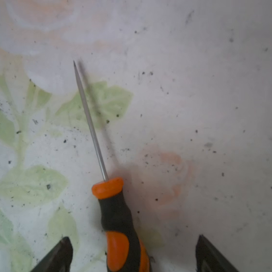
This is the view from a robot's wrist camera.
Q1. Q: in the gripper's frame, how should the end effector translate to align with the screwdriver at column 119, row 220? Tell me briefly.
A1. Adjust 0.007 m to the left and 0.011 m up.

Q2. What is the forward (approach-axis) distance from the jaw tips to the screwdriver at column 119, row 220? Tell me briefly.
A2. About 0.007 m, forward only.

